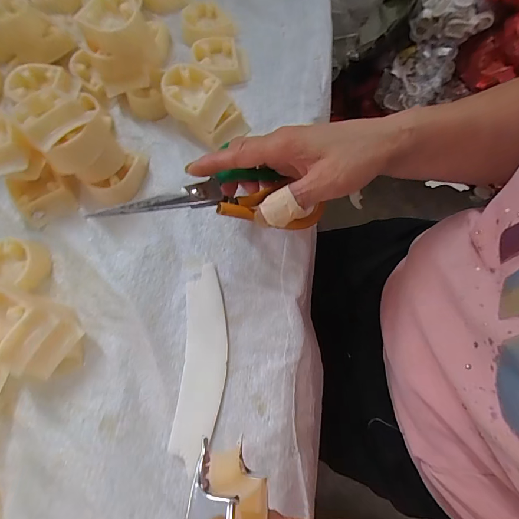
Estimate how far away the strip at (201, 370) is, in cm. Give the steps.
Endpoints: (212, 263), (189, 475)
True size ≈ 17.2 cm
Size in the image = √((212 − 189)² + (475 − 263)²) = 213 px
Focal length ≈ 340 px
Distance = focal length × true size ÷ size in the image = 340 × 17.2 ÷ 213 = 27.5 cm
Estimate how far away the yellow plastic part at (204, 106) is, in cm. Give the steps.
Endpoints: (173, 65), (224, 142)
True size ≈ 8.9 cm
Size in the image = √((224 − 173)² + (142 − 65)²) = 92 px
Distance = focal length × true size ÷ size in the image = 340 × 8.9 ÷ 92 = 32.9 cm
